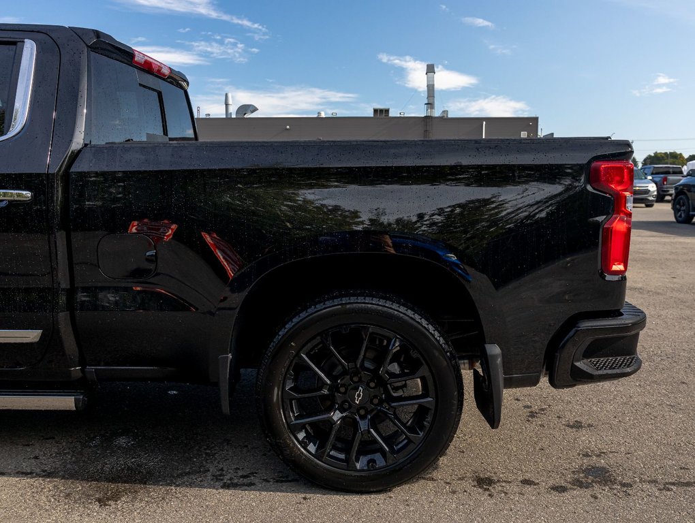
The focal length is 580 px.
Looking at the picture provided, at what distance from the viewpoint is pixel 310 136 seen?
1081 inches

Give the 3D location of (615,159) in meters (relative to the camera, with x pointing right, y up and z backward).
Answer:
(1.16, 0.44, -2.50)

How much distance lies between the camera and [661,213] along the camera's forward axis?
22219 millimetres

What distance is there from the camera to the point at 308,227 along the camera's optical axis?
2.49 metres

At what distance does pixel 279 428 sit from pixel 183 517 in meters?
0.53

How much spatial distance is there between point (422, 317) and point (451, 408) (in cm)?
42

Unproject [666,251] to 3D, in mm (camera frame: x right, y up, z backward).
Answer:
(6251, 193, -11305)

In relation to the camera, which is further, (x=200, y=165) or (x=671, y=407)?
(x=671, y=407)

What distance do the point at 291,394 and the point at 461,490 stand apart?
2.97 feet

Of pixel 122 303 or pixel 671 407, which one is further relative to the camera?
pixel 671 407

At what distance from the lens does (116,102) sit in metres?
2.95

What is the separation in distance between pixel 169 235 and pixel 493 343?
150cm

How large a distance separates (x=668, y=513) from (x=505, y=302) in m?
1.12

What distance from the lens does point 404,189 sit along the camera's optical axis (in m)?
2.48

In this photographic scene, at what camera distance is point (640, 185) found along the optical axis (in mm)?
24266

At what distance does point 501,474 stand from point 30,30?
10.1ft

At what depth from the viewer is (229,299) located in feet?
8.31

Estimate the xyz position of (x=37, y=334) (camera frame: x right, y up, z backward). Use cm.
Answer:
(-138, -32, -258)

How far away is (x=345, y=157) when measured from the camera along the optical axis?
8.21 ft

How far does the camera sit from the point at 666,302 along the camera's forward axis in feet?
21.8
